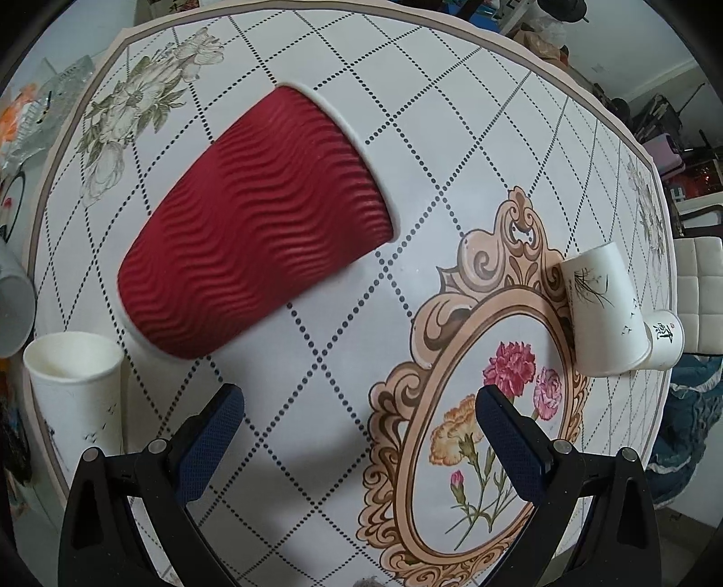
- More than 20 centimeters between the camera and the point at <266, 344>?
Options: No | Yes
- No
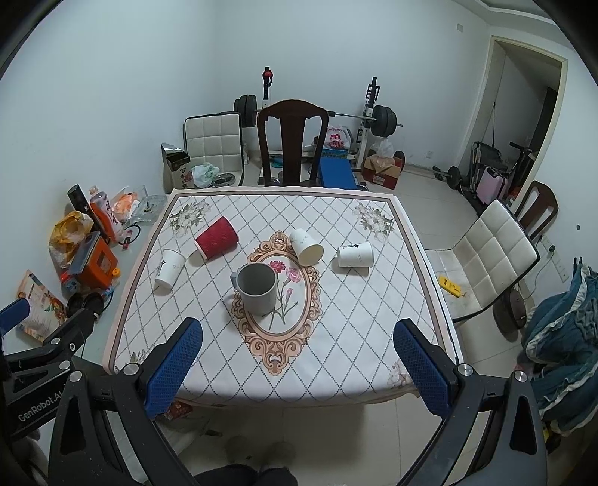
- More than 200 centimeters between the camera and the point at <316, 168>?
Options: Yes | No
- No
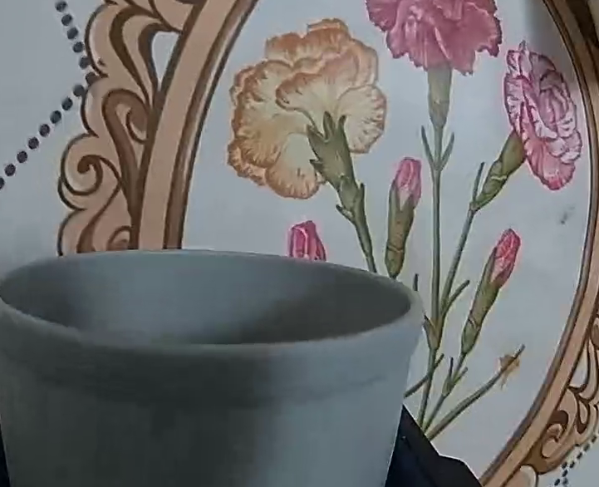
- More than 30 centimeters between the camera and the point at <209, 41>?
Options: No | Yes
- No
